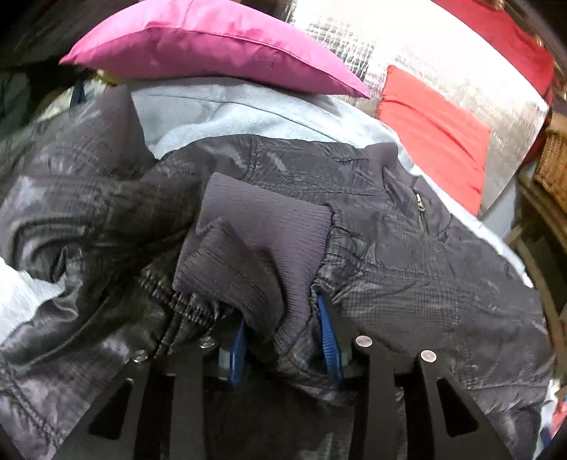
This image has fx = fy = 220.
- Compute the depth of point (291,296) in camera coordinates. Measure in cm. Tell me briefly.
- Depth: 11.0 centimetres.
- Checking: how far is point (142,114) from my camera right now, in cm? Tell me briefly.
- I'd estimate 21.5 centimetres.
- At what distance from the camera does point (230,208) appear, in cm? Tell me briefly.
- Depth: 12.0 centimetres.
